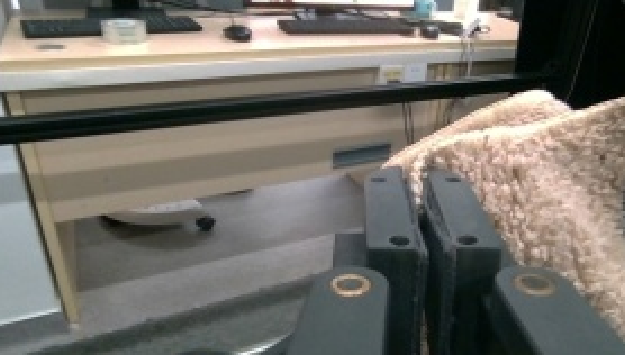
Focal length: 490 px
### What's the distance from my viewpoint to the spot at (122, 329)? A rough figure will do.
about 139 cm

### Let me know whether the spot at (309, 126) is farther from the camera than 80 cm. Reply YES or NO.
YES

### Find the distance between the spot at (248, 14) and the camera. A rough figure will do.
about 166 cm

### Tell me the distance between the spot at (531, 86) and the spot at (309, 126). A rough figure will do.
about 64 cm

